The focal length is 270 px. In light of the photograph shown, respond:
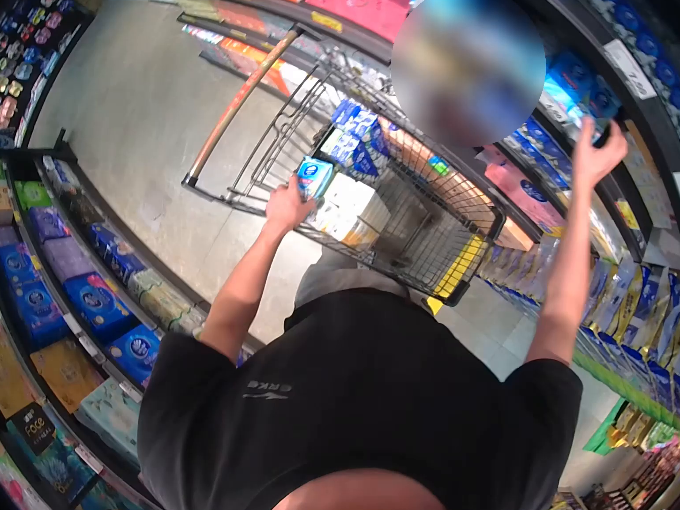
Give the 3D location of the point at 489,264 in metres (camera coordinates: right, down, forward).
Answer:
(0.782, 0.051, 1.273)

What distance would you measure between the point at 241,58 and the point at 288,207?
0.998m

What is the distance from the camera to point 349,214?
2.170 feet

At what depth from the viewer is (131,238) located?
4.603 ft

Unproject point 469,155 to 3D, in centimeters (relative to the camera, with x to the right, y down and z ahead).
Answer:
(46.6, -36.1, 85.8)

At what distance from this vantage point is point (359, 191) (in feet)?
2.135

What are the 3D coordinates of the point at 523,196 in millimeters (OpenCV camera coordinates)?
(625, -197, 761)

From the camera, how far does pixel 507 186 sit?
800 mm

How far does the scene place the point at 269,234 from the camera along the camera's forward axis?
1.576 ft

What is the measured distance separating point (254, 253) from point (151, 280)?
120.7 centimetres

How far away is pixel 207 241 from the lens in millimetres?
1427

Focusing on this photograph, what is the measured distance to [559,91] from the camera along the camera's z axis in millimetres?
289

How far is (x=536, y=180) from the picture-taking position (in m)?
0.561

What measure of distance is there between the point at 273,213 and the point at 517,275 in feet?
3.192

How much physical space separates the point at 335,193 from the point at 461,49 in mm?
445

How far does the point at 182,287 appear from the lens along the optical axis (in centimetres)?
139.7

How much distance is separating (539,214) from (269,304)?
4.354 feet
